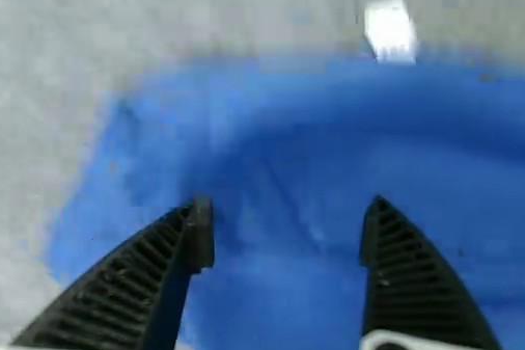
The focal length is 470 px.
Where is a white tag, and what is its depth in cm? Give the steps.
Location: (389, 29)
Endpoints: (367, 39), (413, 24)
Size in the image = sqrt((413 - 367)^2 + (39 - 24)^2) = 48 px
Actual size ≈ 1.7 cm
Distance = focal length * actual size / size in the image = 470 * 1.7 / 48 = 16.6 cm
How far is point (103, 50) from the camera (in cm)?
16.3
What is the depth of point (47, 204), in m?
0.168
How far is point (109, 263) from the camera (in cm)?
10.1
